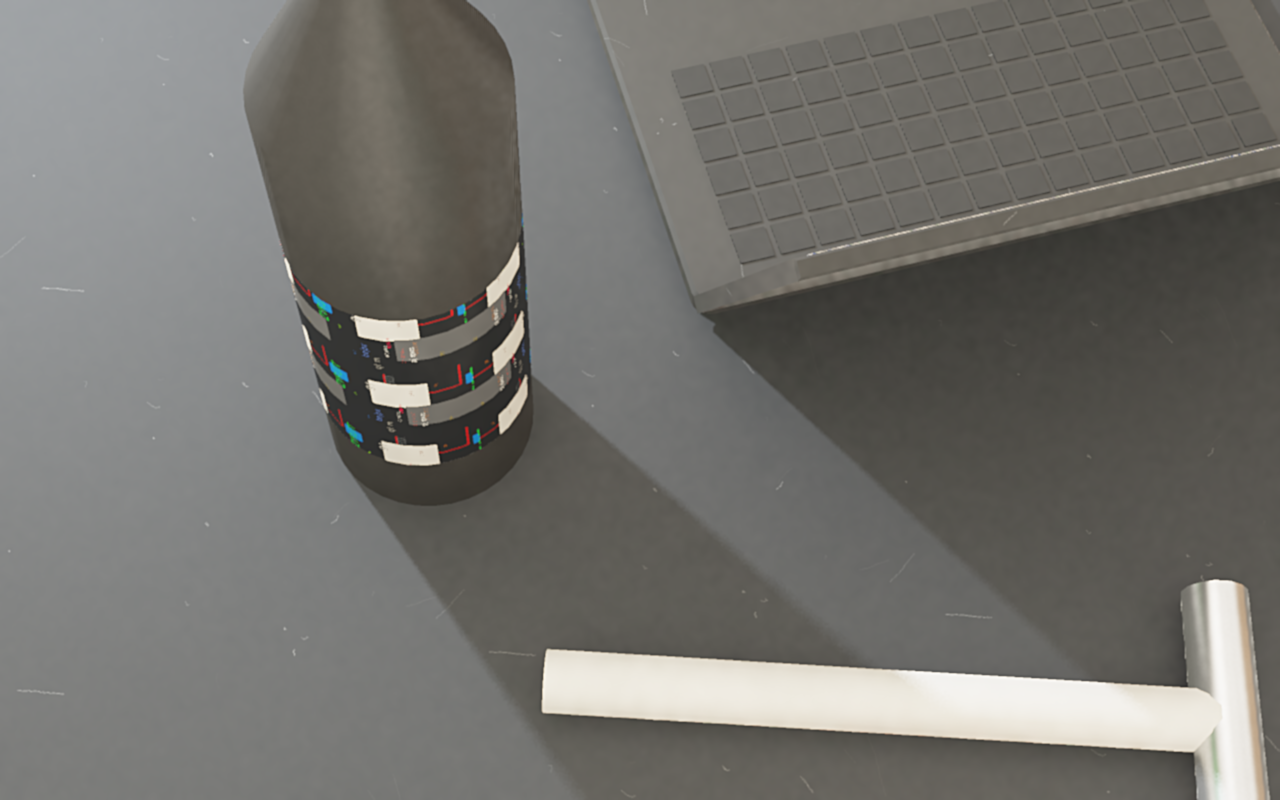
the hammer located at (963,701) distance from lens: 0.736 metres
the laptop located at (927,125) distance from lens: 0.880 metres
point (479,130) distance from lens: 0.597 metres
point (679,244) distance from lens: 0.848 metres
